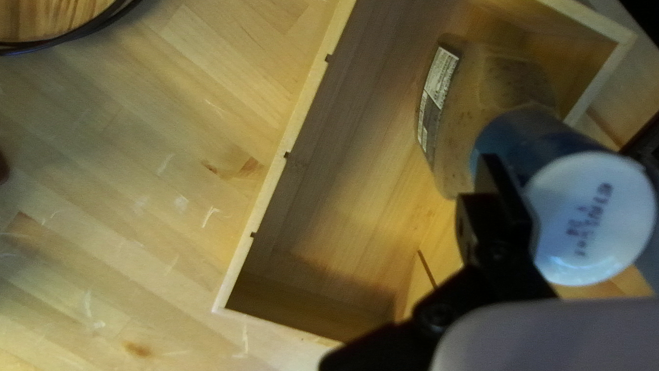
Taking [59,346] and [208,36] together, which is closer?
[208,36]

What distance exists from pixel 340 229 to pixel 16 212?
239mm

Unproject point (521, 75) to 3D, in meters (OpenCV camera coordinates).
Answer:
(0.082, -0.047, 0.210)

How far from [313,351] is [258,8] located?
11.29 inches

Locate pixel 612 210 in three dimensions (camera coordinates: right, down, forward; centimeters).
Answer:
(8.2, 0.7, 14.1)

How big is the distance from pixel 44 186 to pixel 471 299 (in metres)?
0.365

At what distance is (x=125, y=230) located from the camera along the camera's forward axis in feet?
1.323

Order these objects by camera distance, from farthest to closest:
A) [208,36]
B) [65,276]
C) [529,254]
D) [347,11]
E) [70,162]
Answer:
[65,276] > [70,162] > [208,36] > [347,11] > [529,254]

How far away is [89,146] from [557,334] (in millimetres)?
368

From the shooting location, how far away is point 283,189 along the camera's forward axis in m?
0.390

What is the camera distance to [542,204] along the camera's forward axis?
5.58 inches

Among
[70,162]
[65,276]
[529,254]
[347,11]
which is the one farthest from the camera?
[65,276]

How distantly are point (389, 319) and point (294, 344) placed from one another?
3.51 inches

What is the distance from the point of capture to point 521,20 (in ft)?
1.063

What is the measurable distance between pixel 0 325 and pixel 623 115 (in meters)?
0.524

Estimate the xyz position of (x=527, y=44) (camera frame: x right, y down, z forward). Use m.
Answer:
(0.140, -0.100, 0.349)

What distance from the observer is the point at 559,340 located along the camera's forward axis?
0.081 m

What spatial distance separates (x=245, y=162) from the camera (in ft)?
1.279

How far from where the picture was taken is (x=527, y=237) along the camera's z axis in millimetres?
126

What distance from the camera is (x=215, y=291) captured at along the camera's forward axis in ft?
1.393

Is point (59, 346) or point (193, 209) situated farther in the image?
point (59, 346)

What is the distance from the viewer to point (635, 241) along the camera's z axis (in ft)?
0.476
